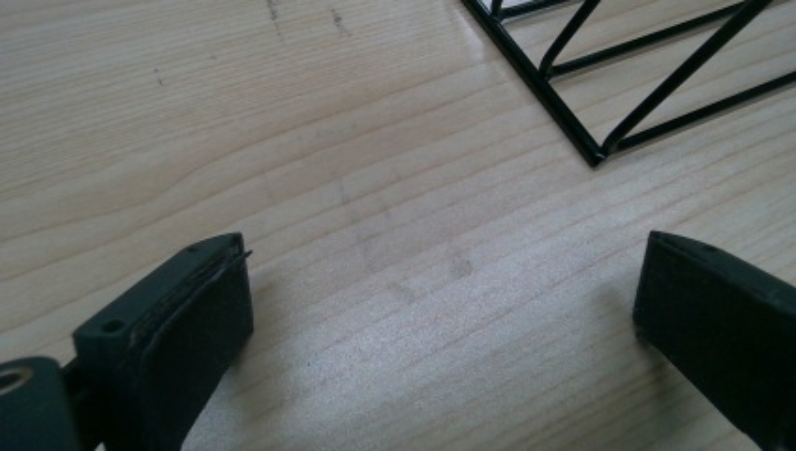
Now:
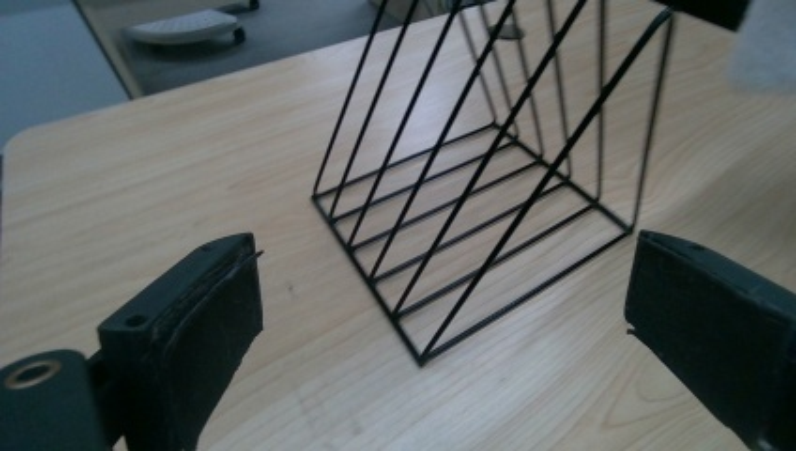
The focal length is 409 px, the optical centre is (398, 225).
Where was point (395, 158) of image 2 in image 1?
out of view
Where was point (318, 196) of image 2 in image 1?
out of view
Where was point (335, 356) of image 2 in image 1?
[419, 131]
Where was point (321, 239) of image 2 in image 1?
out of view
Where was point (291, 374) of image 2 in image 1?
[332, 154]
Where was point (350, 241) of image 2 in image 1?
out of view
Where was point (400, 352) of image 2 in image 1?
[554, 139]
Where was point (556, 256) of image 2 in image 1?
out of view
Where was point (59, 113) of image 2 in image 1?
out of view
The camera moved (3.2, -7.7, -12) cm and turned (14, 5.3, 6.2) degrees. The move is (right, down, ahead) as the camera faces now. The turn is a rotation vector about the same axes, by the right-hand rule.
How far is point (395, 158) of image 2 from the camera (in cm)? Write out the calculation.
In image 1: out of view, so can't triangulate
Depth by eye ≈ 36.1 cm
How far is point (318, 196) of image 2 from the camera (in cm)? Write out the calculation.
In image 1: out of view, so can't triangulate
Depth by eye ≈ 32.6 cm
